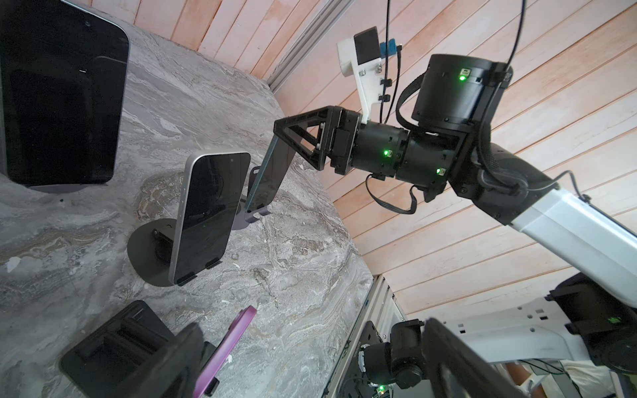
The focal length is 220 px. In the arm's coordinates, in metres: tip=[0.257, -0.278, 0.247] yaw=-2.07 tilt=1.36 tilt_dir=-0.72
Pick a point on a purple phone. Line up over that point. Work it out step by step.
Purple phone: at (242, 321)
Where the gripper would land: (217, 365)
Error right in the image ≈ 0.011 m
Error up in the image ≈ 0.026 m
Image right, in the arm's axes = (cos(yaw), sin(yaw)) = (cos(-2.07), sin(-2.07)) = (-0.479, -0.878)
Image up, in the arm's axes = (-sin(yaw), cos(yaw)) = (0.878, -0.479)
Move = error right × image right + error up × image up = 0.011 × (-0.479, -0.878) + 0.026 × (0.878, -0.479) = (0.018, -0.022) m
Goal = tip + move = (0.257, -0.278) + (0.018, -0.022) = (0.275, -0.300) m
Distance to move = √(0.018² + (-0.022)²) = 0.028 m
Lined up before the move (within 0.02 m)? 0.028 ≥ 0.02, so no
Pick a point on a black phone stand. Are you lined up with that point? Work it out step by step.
Black phone stand: at (116, 350)
Where the gripper would land: (217, 365)
Error right in the image ≈ -0.037 m
Error up in the image ≈ 0.021 m
Image right, in the arm's axes = (cos(yaw), sin(yaw)) = (cos(-2.07), sin(-2.07)) = (-0.479, -0.878)
Image up, in the arm's axes = (-sin(yaw), cos(yaw)) = (0.878, -0.479)
Move = error right × image right + error up × image up = -0.037 × (-0.479, -0.878) + 0.021 × (0.878, -0.479) = (0.036, 0.022) m
Goal = tip + move = (0.257, -0.278) + (0.036, 0.022) = (0.293, -0.256) m
Distance to move = √(0.036² + 0.022²) = 0.042 m
Lined up (within 0.02 m)? 0.042 ≥ 0.02, so no
